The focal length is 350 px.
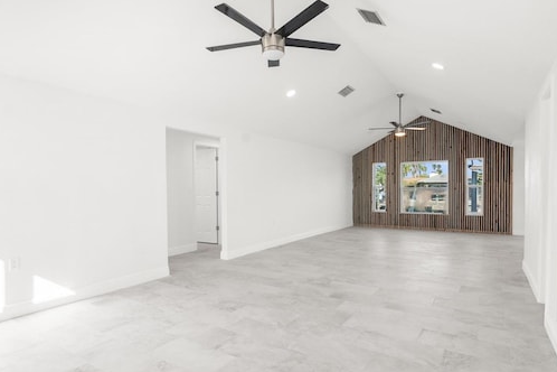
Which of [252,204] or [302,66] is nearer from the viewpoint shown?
[302,66]

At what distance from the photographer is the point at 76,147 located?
160 inches

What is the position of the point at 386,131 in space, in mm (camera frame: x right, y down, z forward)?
(3257, -1634, 10425)

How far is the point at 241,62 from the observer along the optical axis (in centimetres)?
458

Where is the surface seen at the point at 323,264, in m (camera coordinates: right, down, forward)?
(0.77, 1.34, 5.84)

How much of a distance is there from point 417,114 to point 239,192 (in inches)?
248

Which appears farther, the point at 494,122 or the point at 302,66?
the point at 494,122

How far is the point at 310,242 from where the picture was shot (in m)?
8.21

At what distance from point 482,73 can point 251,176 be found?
4357 mm

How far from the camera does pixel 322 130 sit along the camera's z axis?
8.38 meters

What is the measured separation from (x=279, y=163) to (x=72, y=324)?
17.6 feet

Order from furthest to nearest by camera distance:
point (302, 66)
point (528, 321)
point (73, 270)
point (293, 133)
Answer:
1. point (293, 133)
2. point (302, 66)
3. point (73, 270)
4. point (528, 321)

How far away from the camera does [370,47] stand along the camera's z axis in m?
4.94

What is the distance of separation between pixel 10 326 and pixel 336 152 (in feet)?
28.9

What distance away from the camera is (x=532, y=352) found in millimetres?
2686

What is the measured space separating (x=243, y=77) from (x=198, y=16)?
1512mm

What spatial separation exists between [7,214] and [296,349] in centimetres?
316

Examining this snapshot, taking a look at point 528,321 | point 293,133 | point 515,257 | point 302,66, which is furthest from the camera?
point 293,133

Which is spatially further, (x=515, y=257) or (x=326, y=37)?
(x=515, y=257)

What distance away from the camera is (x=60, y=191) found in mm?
3934

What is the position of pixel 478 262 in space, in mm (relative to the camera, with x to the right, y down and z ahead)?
(3416, 1312, 5852)

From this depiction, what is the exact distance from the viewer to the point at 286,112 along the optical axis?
21.9 ft

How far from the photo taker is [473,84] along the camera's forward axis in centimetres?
478
